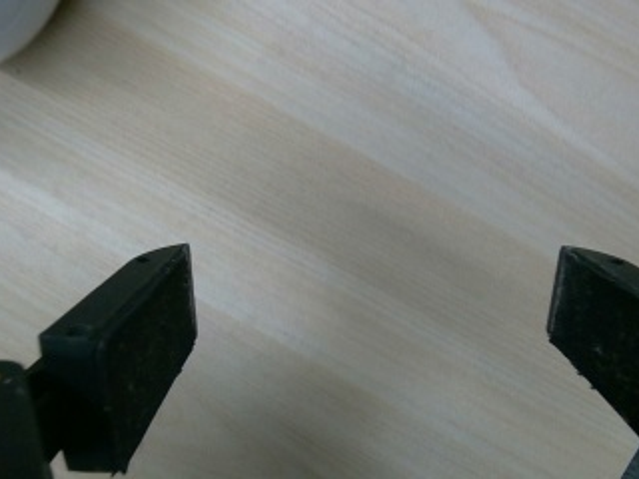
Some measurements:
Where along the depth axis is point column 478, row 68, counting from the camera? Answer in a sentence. The camera is separated from point column 478, row 68 by 6.4 in.
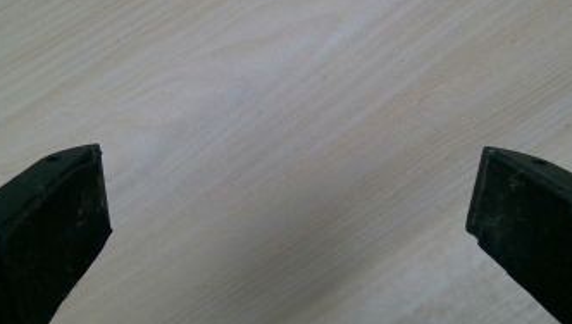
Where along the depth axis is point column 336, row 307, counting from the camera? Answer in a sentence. The camera is separated from point column 336, row 307 by 6.4 in.
